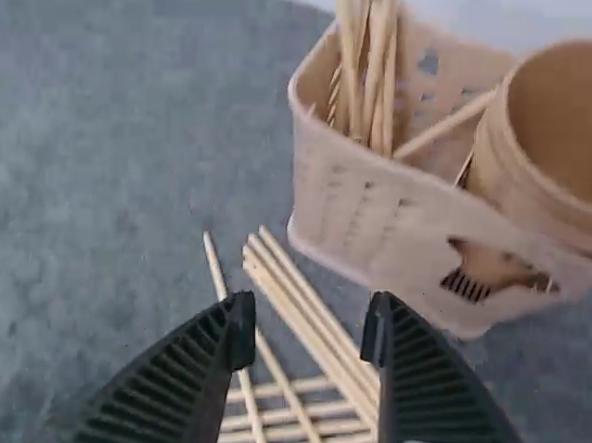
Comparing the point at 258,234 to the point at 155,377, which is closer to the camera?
the point at 155,377

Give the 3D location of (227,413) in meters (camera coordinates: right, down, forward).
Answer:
(-0.041, 0.115, 0.295)

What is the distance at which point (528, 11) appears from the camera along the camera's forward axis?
343mm

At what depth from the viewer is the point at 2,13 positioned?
0.390 meters

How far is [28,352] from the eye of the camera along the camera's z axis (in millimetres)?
304

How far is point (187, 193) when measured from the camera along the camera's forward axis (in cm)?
34.1

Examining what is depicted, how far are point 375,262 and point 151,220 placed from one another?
0.506ft

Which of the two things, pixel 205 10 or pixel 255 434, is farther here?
pixel 205 10

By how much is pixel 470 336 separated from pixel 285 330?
11.5 centimetres

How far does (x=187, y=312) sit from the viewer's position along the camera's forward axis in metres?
0.314

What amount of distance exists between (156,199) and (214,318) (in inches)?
9.32

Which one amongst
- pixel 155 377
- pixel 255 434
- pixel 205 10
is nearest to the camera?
pixel 155 377

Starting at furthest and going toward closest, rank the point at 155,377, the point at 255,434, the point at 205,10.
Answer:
1. the point at 205,10
2. the point at 255,434
3. the point at 155,377

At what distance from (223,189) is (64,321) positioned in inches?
5.28

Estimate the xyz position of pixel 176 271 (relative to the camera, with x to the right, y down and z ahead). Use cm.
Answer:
(-7.9, 3.3, 32.3)

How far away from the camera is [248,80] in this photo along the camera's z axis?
0.369 meters

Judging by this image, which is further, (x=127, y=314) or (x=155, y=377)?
(x=127, y=314)

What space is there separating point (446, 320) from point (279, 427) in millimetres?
122

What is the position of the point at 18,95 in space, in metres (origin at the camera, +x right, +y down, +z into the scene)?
(-0.208, -0.094, 0.364)

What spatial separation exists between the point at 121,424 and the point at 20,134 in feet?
1.095

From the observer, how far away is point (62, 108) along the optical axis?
36.1cm

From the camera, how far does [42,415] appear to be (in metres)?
0.291

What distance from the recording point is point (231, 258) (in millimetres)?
327
